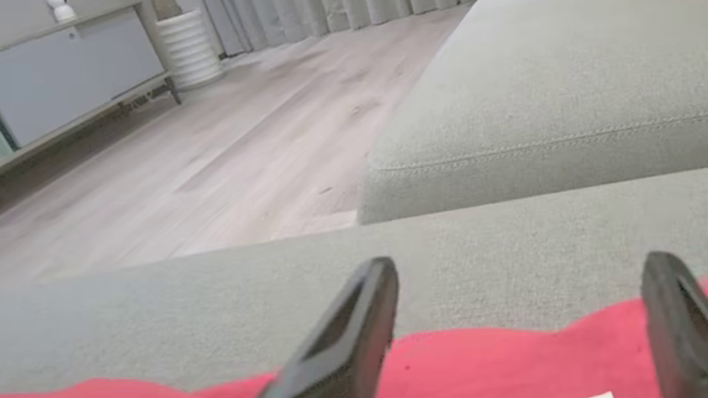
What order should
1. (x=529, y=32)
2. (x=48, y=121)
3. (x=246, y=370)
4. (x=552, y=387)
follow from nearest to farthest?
1. (x=552, y=387)
2. (x=246, y=370)
3. (x=529, y=32)
4. (x=48, y=121)

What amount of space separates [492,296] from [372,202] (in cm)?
37.4

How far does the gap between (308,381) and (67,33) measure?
116.66 inches

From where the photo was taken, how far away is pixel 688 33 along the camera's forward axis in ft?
2.140

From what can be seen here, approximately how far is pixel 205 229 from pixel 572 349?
4.892ft

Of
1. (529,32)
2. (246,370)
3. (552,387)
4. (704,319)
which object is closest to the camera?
(704,319)

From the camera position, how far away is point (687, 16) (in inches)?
27.80

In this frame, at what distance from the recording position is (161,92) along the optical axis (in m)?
3.607

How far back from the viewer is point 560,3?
3.204 ft

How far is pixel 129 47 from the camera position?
3051mm

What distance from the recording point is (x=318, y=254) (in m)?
0.437

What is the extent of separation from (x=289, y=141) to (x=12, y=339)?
165.8cm

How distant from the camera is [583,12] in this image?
2.839 ft

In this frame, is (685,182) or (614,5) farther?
(614,5)

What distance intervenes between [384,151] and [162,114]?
2.707 m

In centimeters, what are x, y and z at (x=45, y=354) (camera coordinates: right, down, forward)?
(-18.8, 9.8, 43.2)

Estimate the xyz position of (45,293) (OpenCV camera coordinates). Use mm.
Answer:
(-241, 77, 556)

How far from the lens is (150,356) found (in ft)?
1.217

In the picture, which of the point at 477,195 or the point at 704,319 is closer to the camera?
the point at 704,319

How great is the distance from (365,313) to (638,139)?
0.522 meters

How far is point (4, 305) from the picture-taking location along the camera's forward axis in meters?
0.563

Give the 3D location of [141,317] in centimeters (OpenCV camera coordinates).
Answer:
(-13.2, 7.7, 43.3)
